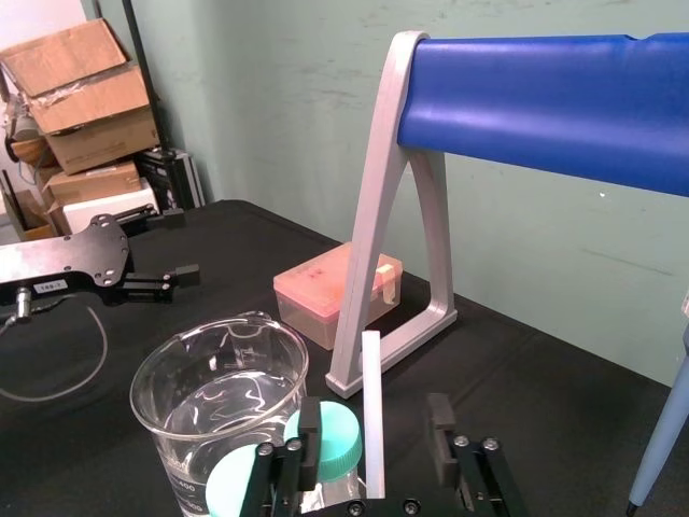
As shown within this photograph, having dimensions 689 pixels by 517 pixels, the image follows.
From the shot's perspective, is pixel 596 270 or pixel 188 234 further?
pixel 188 234

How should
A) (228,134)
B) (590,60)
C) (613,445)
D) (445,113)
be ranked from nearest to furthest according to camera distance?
(590,60) → (445,113) → (613,445) → (228,134)

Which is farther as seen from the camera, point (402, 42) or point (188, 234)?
point (188, 234)

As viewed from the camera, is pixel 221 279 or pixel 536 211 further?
pixel 536 211

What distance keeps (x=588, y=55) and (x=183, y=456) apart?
0.279m

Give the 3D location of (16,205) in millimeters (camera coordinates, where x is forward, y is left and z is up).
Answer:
(2010, 1590, 288)

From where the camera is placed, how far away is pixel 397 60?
0.918 feet

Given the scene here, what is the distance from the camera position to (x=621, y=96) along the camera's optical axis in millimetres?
201

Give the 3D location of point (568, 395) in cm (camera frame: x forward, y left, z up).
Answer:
(35.3, -18.5, -10.9)

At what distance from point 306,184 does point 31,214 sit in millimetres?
1746

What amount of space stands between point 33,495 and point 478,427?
330 millimetres

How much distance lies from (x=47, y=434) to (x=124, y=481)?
0.096 metres

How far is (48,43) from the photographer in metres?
1.390

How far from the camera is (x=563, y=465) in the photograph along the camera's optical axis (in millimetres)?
298

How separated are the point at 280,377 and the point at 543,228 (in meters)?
0.546

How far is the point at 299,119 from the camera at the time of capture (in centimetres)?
104.4

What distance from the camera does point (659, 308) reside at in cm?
58.6

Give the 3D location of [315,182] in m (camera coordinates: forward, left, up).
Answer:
(1.099, 0.085, 0.214)

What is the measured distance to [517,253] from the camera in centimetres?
72.3

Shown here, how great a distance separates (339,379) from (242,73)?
1.048m

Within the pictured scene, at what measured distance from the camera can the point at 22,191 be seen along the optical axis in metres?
2.053

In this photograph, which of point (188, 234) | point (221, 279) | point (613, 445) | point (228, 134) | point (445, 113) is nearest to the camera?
point (445, 113)

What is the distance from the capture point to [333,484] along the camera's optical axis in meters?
0.182
